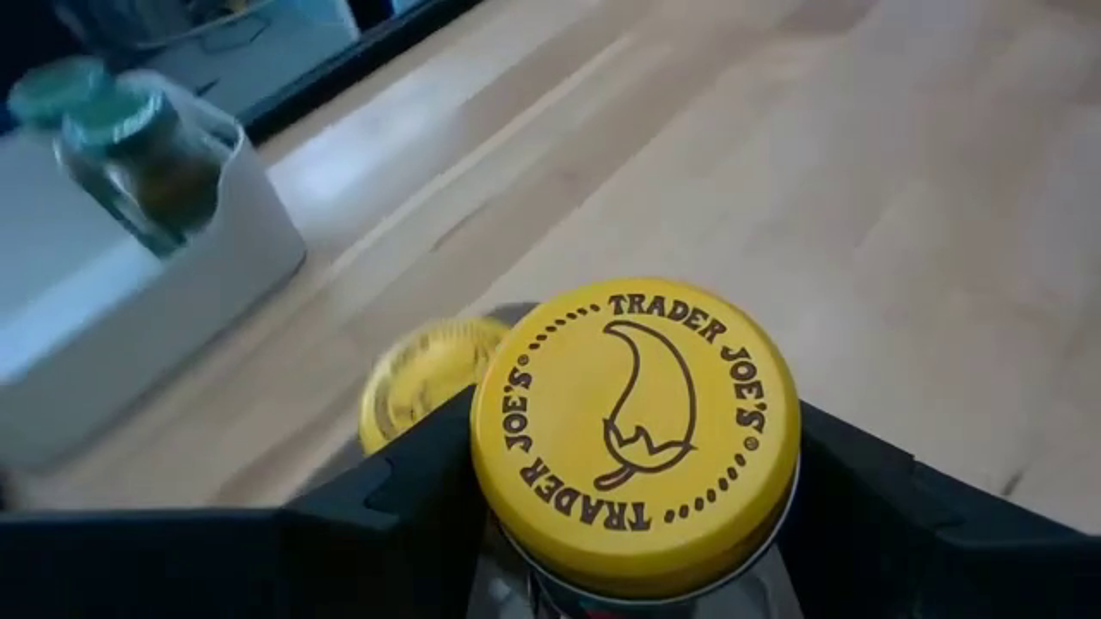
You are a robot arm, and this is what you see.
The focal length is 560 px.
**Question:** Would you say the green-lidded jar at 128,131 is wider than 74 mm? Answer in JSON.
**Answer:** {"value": false}

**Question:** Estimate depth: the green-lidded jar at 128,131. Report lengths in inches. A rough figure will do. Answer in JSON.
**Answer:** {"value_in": 10}

